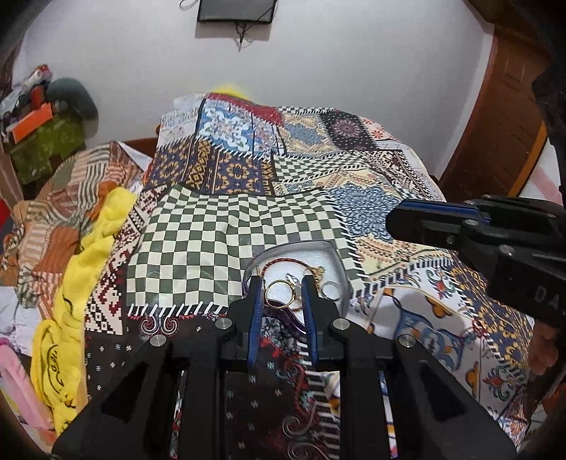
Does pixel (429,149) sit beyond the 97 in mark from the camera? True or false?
false
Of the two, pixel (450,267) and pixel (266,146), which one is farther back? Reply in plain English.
The farther one is pixel (266,146).
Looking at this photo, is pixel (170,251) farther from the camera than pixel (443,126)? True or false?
false
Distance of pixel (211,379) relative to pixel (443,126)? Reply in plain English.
Looks like 87.4 in.
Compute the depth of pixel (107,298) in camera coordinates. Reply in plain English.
Roughly 6.6 in from the viewpoint.
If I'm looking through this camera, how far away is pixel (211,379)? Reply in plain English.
Looks like 2.0 in.
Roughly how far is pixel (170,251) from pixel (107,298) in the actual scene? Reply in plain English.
roughly 3.8 in
